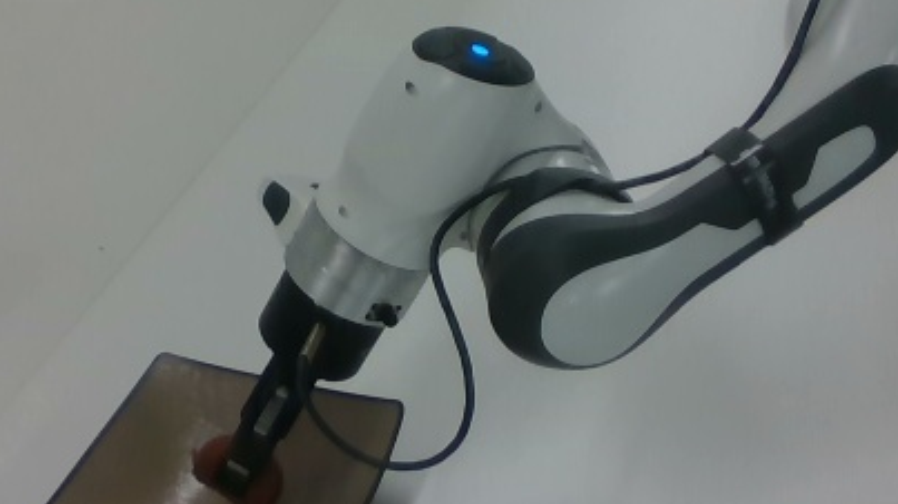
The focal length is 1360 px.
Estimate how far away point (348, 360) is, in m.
0.85
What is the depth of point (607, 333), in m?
0.74
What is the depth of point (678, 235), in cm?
73.2
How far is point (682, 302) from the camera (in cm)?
76.0
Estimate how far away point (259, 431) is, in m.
0.85
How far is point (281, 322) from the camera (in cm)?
84.9
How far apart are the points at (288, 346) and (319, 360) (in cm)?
2.1
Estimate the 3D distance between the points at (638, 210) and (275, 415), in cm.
26.6
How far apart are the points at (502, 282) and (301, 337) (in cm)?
15.2
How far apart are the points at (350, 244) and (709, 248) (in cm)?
20.5
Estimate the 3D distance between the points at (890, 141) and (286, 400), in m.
0.39
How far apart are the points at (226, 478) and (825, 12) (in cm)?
47.8
